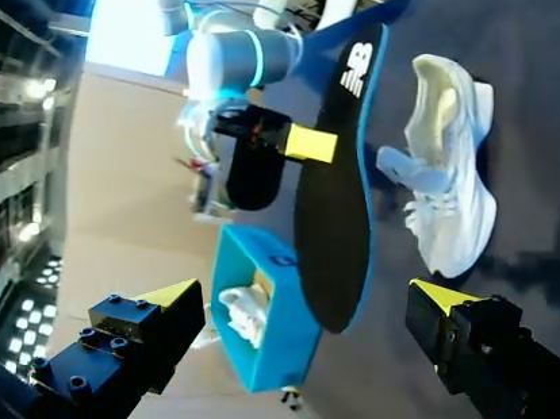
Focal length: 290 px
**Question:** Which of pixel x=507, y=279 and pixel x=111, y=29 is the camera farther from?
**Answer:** pixel x=111, y=29

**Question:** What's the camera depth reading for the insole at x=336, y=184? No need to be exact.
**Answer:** 206 mm

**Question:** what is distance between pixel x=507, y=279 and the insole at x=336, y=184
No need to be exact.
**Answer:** 272 mm

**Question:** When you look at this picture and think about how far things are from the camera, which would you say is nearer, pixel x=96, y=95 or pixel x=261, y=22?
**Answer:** pixel x=261, y=22

